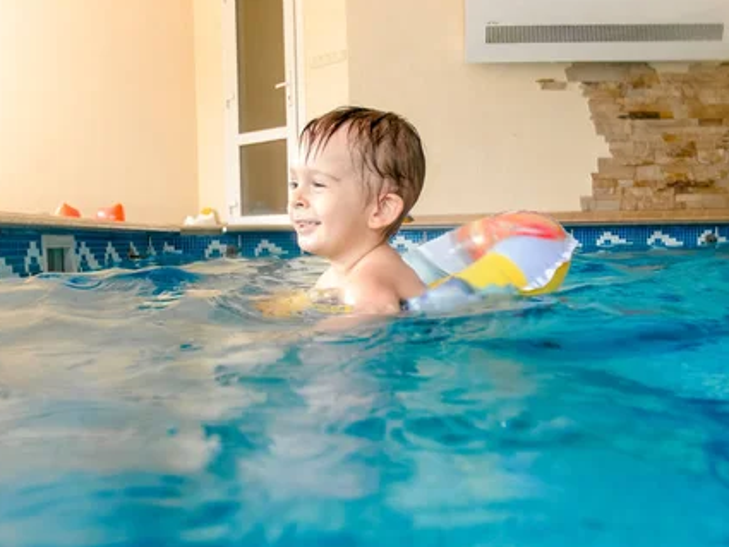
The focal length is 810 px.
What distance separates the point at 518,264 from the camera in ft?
7.80

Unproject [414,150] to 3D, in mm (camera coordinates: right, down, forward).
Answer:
(143, -355, 2327)

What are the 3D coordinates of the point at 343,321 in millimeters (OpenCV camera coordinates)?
(-49, 114, 1914)

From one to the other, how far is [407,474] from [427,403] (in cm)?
28

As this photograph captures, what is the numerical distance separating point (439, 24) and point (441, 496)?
6631 mm

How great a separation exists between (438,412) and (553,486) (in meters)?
0.27

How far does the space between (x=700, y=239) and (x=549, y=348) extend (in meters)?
5.01

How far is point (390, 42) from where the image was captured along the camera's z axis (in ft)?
22.6

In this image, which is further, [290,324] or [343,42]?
[343,42]

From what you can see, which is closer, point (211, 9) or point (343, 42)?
point (343, 42)

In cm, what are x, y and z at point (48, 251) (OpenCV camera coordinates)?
(-151, -11, 385)

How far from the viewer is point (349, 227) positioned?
226cm

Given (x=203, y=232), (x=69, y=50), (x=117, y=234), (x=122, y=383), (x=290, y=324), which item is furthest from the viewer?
(x=69, y=50)

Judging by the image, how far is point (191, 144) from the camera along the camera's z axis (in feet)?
27.4

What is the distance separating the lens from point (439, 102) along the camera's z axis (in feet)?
22.8

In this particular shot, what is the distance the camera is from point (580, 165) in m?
7.09

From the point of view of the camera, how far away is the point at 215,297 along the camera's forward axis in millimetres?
2476

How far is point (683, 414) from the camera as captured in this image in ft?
3.45

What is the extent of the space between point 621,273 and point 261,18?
5.28 metres

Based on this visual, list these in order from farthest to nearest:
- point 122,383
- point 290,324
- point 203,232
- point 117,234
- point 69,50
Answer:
point 69,50 → point 203,232 → point 117,234 → point 290,324 → point 122,383

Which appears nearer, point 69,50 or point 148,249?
point 148,249

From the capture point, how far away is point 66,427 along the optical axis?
0.98 metres

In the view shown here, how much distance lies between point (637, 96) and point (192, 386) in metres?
6.64
